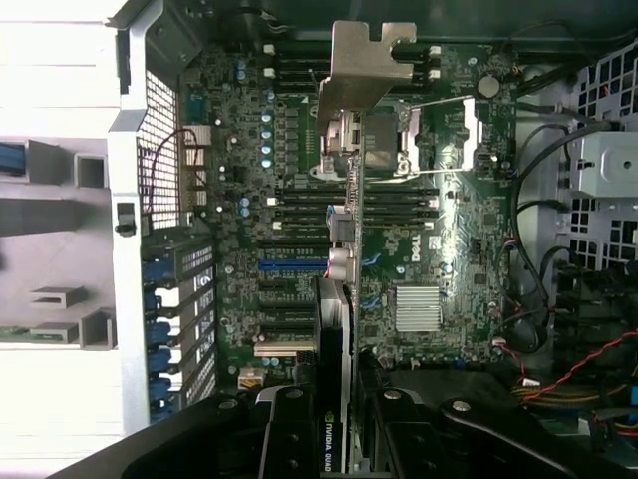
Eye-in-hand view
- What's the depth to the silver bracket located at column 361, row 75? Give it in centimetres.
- 10.5cm.
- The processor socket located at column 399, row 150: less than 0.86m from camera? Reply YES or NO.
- YES.
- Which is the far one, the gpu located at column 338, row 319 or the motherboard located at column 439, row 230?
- The motherboard.
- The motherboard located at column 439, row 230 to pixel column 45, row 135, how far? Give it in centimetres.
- 39.8cm.
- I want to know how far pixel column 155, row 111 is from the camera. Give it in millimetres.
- 276mm.
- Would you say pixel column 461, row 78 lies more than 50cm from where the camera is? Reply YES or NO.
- NO.
